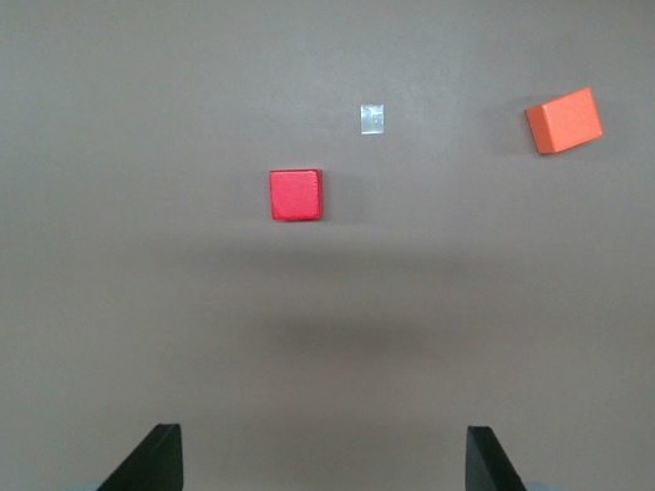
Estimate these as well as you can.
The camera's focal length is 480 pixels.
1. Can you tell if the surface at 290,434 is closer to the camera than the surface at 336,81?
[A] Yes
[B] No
B
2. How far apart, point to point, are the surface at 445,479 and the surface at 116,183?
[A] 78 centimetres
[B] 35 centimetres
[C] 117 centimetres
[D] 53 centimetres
D
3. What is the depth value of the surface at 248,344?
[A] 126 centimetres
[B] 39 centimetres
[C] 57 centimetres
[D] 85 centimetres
C
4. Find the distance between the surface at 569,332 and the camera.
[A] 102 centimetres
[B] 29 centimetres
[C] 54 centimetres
C
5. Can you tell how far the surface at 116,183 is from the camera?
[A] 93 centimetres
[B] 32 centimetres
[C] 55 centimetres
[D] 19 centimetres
C
